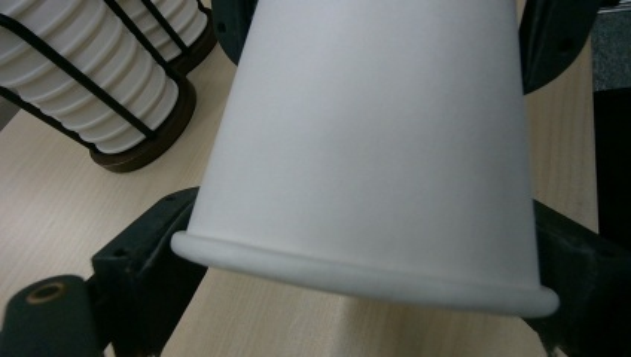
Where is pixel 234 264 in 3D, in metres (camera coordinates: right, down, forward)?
(-0.013, 0.013, 0.051)

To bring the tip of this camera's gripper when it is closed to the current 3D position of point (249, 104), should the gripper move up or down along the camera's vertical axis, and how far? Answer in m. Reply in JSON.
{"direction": "up", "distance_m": 0.022}

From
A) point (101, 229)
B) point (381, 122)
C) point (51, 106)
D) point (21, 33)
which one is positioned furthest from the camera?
point (101, 229)

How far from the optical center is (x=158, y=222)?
0.071 metres

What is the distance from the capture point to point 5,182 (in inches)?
13.47

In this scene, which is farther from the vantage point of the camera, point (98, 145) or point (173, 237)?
point (98, 145)

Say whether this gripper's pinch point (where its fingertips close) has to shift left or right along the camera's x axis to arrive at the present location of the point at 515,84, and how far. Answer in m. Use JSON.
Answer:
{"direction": "right", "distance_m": 0.030}

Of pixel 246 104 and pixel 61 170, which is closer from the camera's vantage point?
pixel 246 104

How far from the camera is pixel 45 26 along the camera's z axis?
185 mm

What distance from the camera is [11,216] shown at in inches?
11.89

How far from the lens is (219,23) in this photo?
0.284ft

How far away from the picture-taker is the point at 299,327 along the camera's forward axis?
0.153 meters

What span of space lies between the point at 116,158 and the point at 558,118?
29.9 cm

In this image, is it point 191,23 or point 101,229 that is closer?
point 101,229

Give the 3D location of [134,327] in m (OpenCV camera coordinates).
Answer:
(-0.036, 0.030, 0.063)

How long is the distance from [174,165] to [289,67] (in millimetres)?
215

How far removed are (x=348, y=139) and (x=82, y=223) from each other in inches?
11.11

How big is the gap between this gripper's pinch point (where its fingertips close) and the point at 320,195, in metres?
0.064

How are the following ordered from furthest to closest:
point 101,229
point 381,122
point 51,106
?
point 101,229 → point 51,106 → point 381,122

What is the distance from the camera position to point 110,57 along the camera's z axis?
8.55 inches

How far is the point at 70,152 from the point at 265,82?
1.147 ft

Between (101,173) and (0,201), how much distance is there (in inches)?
5.51

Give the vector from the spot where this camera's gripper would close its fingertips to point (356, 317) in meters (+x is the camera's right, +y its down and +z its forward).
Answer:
(0.009, 0.056, 0.033)

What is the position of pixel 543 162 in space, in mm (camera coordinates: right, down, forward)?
(108, -8, 151)

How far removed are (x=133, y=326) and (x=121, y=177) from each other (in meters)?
0.240

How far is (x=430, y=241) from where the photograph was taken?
0.158 feet

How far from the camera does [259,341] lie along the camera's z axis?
157mm
